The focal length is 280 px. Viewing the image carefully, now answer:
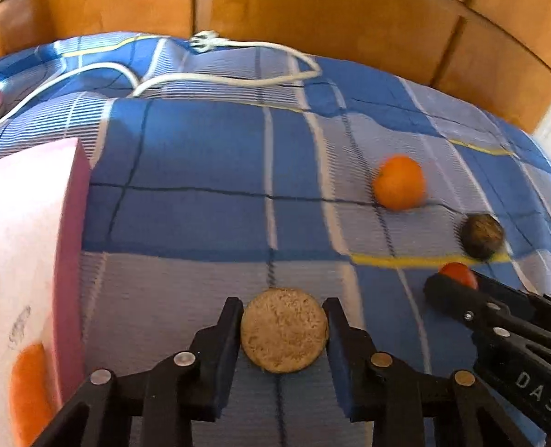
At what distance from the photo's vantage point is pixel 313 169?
7.85 inches

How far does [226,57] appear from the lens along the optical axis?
28.6 centimetres

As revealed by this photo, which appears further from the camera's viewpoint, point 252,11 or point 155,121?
point 252,11

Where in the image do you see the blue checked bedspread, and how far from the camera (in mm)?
[201,168], 182 mm

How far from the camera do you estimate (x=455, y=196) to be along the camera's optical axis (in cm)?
21.5

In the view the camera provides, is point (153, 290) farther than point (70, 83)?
No

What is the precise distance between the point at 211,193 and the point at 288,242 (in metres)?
0.057

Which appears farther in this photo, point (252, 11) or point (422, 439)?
point (252, 11)

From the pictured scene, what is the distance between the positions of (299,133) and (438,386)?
19.7 centimetres

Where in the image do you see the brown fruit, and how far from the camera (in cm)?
(483,236), 16.5 cm

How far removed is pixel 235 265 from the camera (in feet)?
0.481

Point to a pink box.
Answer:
(8, 260)

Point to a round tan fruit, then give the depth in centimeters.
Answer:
[284,336], 9.7 centimeters

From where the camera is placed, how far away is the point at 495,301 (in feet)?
0.322

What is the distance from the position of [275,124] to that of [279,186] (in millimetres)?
63

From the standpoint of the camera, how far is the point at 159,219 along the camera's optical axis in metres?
0.156

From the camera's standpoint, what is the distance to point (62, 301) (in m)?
0.093

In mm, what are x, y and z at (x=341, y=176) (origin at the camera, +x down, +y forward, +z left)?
(-35, 201, -48)

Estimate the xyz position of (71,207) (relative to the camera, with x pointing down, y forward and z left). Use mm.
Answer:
(-9, 123, 110)

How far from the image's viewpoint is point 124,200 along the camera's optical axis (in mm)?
159

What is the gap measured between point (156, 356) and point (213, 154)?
13.5 centimetres
